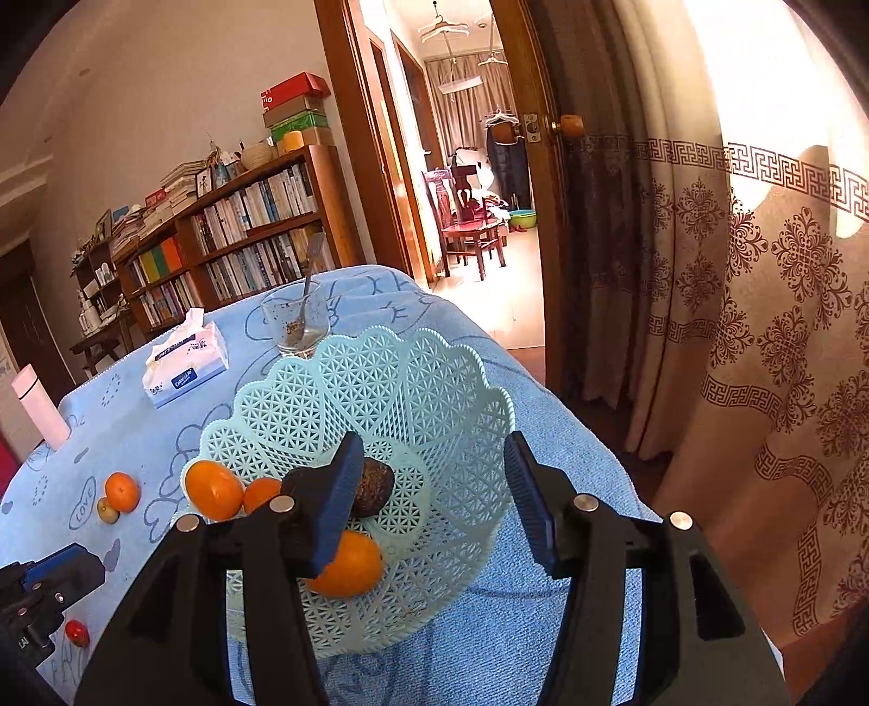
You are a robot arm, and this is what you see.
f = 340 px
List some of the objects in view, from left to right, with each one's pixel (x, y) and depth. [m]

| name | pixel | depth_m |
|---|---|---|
| tissue pack | [194, 353] | 0.350 |
| orange fruit | [214, 490] | 0.156 |
| orange fruit | [261, 490] | 0.171 |
| clear glass cup | [296, 322] | 0.338 |
| red box | [303, 83] | 0.877 |
| wooden bookshelf | [334, 214] | 1.128 |
| orange fruit | [357, 567] | 0.131 |
| small brown fruit | [375, 485] | 0.175 |
| dark brown round fruit | [376, 485] | 0.176 |
| light blue plastic basket | [424, 407] | 0.219 |
| red wooden chair | [448, 191] | 2.704 |
| beige patterned curtain | [459, 115] | 3.959 |

